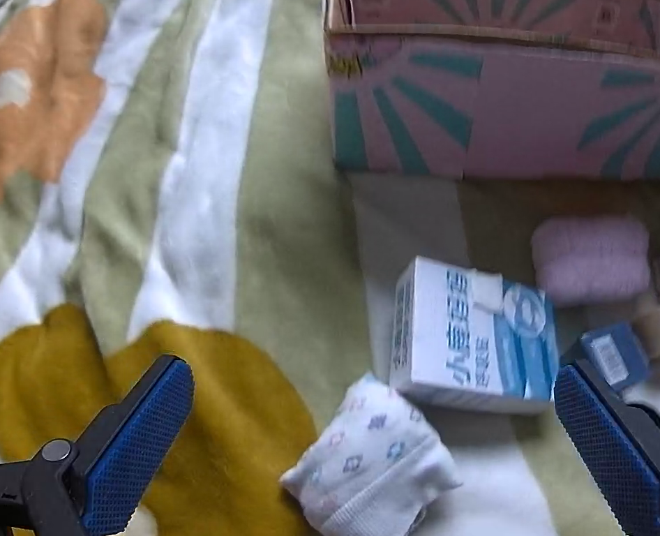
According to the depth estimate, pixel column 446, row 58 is 189 millimeters from the camera.
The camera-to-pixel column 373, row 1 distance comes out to 302 millimeters.
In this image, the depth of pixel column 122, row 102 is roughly 308 millimeters.
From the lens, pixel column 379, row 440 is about 160 millimeters away.
